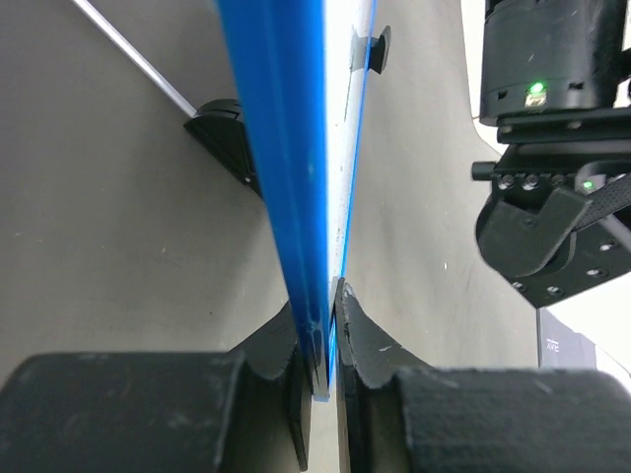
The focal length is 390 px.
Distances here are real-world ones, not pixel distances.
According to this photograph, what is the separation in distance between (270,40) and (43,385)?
0.04 m

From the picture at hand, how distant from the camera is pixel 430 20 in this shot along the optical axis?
0.39 m

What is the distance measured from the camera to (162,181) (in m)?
0.17

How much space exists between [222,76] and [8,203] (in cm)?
11.7

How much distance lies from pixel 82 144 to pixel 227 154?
0.06 m

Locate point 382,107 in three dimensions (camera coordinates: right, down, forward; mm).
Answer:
(50, -104, 310)

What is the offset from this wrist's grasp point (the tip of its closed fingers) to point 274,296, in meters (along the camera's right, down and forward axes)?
(-0.026, 0.013, 0.063)

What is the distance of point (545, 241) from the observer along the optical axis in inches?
6.80

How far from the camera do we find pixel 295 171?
0.05 m

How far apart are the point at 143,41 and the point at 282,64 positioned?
0.17 meters

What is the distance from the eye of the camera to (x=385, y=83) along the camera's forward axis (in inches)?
12.47

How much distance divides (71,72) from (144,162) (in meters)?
0.04

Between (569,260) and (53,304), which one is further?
(569,260)

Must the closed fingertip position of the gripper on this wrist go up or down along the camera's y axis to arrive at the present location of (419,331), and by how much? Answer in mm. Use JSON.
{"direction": "down", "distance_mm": 57}

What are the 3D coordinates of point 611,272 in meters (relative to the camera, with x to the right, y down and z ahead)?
(0.135, 0.016, 0.176)

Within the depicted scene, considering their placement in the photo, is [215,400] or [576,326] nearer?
[215,400]

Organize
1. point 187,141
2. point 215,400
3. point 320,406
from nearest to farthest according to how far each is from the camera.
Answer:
point 215,400
point 187,141
point 320,406

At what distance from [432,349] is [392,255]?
0.09 metres

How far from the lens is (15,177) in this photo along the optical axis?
0.445 feet

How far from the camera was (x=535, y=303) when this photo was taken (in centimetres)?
20.5

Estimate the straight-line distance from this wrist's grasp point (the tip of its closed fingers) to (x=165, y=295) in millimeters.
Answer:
73

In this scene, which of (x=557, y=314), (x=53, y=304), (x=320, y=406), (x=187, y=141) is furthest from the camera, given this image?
(x=320, y=406)

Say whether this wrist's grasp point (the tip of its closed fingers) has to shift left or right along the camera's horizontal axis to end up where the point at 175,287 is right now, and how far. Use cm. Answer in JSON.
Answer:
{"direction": "left", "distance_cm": 6.7}

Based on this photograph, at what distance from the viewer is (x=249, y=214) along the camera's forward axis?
0.677 ft

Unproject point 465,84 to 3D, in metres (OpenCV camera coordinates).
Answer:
(0.166, -0.175, 0.437)

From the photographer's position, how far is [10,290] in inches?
5.17

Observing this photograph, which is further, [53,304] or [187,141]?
[187,141]
